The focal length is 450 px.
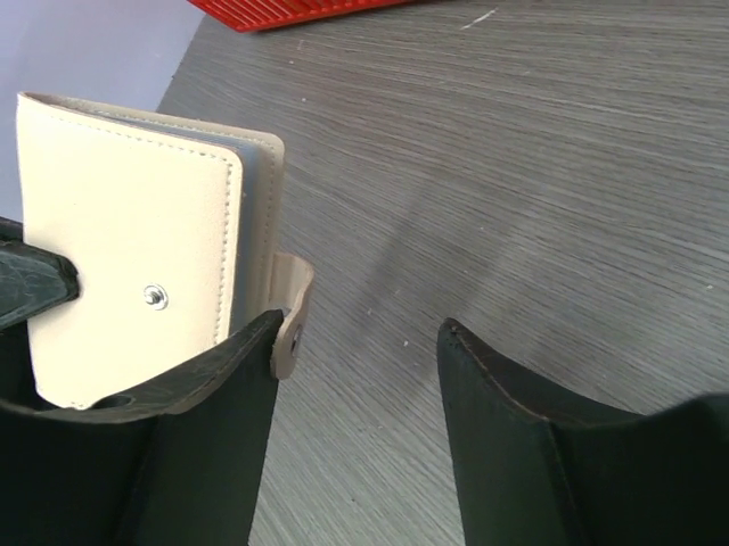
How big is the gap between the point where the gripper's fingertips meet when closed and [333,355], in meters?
0.14

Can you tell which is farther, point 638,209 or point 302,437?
point 302,437

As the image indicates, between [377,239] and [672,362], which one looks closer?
[672,362]

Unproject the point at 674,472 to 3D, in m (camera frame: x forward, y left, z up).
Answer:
(0.041, -0.029, -0.019)

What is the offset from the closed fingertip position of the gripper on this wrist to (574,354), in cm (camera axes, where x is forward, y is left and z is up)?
(5.2, -9.7, -1.9)

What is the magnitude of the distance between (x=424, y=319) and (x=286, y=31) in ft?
1.09

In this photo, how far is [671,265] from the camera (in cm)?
18.7

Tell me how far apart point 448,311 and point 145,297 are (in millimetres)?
157

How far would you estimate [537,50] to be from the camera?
0.835 ft

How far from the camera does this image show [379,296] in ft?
0.91

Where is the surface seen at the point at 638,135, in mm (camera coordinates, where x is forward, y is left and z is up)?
(209, -129, 65)

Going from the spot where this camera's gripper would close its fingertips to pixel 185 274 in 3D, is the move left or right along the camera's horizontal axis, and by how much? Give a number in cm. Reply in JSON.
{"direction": "left", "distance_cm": 5.2}

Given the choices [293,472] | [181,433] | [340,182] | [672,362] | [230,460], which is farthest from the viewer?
[340,182]

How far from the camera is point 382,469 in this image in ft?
0.80

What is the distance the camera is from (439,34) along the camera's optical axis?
305 mm

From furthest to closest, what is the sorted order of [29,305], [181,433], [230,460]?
[29,305] > [230,460] > [181,433]

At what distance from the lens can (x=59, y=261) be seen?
144 mm

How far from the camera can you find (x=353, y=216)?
0.31m

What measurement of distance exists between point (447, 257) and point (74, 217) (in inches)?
7.11

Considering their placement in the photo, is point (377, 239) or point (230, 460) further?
point (377, 239)

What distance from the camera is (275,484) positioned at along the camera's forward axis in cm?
28.9

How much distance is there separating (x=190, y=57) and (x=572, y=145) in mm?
506

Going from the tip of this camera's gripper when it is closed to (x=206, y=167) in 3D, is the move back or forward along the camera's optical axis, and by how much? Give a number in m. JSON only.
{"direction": "back", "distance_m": 0.028}

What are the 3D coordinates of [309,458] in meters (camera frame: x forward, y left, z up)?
(0.278, 0.036, -0.117)

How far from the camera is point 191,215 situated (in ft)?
0.42

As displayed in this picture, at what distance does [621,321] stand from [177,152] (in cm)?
18.7

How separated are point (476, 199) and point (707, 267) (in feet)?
0.37
